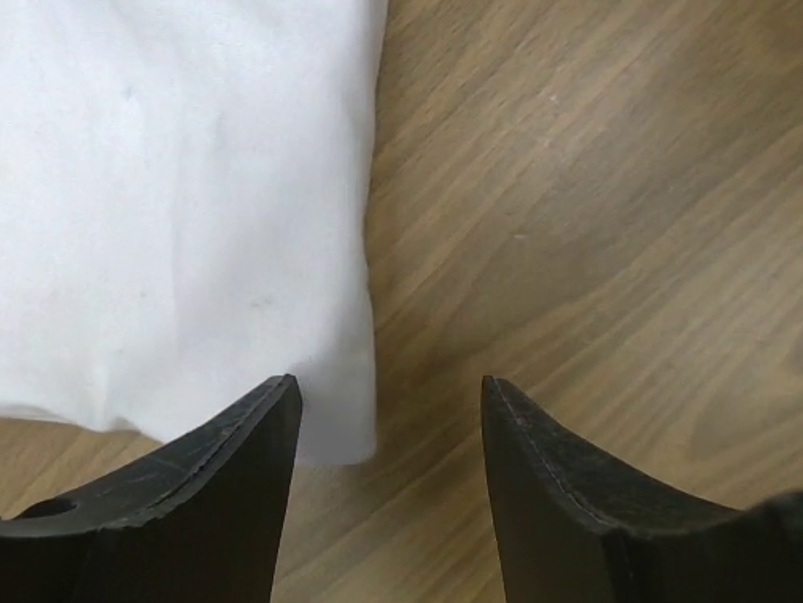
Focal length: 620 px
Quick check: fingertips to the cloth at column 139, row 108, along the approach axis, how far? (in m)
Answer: 0.072 m
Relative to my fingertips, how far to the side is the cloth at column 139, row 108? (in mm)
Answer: left by 70 mm
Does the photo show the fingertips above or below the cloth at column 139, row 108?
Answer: below
